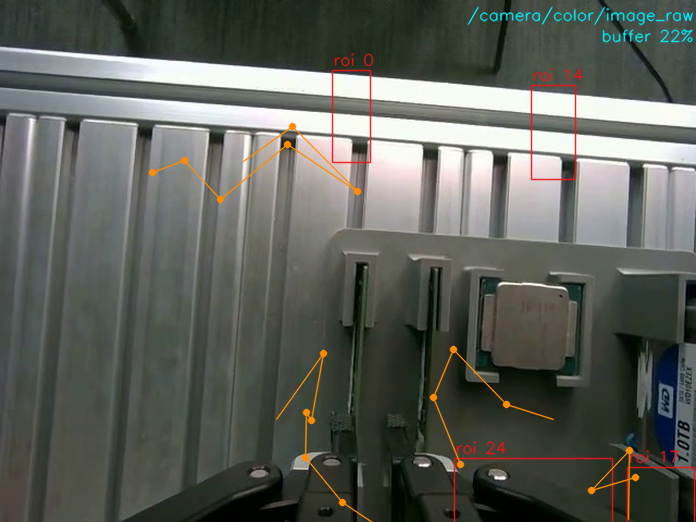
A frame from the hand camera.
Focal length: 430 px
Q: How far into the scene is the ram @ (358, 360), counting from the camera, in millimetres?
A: 205
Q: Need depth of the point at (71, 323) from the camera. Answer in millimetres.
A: 230
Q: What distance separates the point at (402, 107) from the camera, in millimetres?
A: 242
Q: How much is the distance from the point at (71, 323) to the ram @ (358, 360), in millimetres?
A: 157
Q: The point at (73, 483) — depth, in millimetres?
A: 228
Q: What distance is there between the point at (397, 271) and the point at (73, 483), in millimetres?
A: 208
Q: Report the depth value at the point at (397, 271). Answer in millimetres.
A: 231
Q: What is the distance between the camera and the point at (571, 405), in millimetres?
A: 230
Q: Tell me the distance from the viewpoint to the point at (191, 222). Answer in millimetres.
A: 235
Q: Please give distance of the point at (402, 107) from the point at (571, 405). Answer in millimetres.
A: 189
